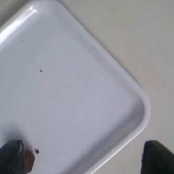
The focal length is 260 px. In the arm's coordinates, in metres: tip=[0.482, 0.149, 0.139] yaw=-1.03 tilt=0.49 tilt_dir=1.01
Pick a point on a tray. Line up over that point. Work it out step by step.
Tray: at (73, 102)
Spot straight below the gripper: (114, 128)
Gap right in the image ≈ -0.045 m
Gap up in the image ≈ 0.027 m
Image right, in the arm's axes = (cos(yaw), sin(yaw)) = (cos(-1.03), sin(-1.03)) = (0.515, -0.857)
Image up, in the arm's axes = (-sin(yaw), cos(yaw)) = (0.857, 0.515)
Move = gap right × image right + gap up × image up = -0.045 × (0.515, -0.857) + 0.027 × (0.857, 0.515) = (0.000, 0.052) m
New position = tip + move = (0.482, 0.149) + (0.000, 0.052) = (0.482, 0.201) m
Length of the move = √(0.000² + 0.052²) = 0.052 m
Lined up to begin with (within 0.02 m)? 0.052 ≥ 0.02, so no
